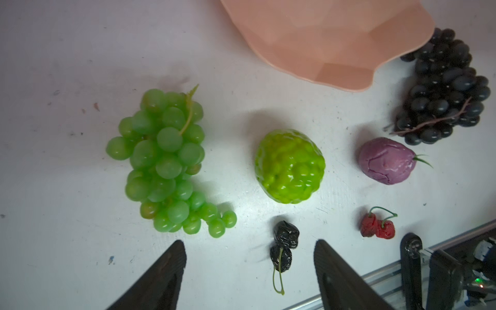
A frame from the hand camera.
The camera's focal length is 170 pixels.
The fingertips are 124 mm off the table.
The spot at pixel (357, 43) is 27 mm above the table.
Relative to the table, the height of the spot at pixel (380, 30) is 33 mm.
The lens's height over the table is 210 mm.
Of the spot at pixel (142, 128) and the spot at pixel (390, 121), the spot at pixel (142, 128) is higher.
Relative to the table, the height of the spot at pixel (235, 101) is 0 mm.
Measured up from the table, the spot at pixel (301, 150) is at 64 mm.
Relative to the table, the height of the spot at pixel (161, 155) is 66 mm.
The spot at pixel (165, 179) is 65 mm above the table.
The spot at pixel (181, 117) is 55 mm above the table.
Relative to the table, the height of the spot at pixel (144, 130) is 56 mm.
